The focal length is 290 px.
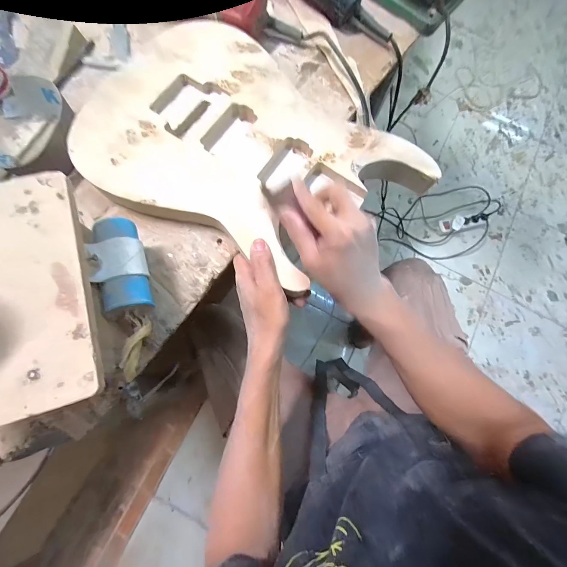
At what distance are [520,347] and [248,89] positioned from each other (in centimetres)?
129.6

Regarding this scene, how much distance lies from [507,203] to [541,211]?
0.17m

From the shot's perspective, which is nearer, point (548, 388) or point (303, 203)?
point (303, 203)

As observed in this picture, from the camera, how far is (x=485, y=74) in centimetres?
132.1

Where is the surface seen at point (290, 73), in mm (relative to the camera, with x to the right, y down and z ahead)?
(11, -329, 448)

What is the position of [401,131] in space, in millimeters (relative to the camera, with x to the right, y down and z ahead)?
(523, -673, 1270)

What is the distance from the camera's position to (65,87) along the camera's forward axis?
424mm

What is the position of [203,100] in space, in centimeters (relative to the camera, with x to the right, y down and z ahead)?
(-11.0, -25.0, 39.3)

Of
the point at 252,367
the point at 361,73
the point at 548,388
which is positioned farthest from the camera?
the point at 548,388

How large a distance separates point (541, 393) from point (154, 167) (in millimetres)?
1437

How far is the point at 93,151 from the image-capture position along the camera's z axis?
0.35 meters

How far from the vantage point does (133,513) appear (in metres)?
0.90

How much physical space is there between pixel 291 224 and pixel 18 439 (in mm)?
389

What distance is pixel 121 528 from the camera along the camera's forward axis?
0.88 m

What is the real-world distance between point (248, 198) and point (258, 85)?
16.7 cm

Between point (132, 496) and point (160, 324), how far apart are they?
907mm

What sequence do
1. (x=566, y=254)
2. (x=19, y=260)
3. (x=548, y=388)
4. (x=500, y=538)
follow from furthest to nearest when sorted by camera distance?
(x=566, y=254) > (x=548, y=388) > (x=19, y=260) > (x=500, y=538)

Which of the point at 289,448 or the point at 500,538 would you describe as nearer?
the point at 500,538

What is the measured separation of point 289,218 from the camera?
0.31m

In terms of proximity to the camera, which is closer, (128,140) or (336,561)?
(336,561)

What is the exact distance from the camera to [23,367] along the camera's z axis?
214mm

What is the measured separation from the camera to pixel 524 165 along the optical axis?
126.2 centimetres

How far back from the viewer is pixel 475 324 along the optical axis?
111.9 centimetres
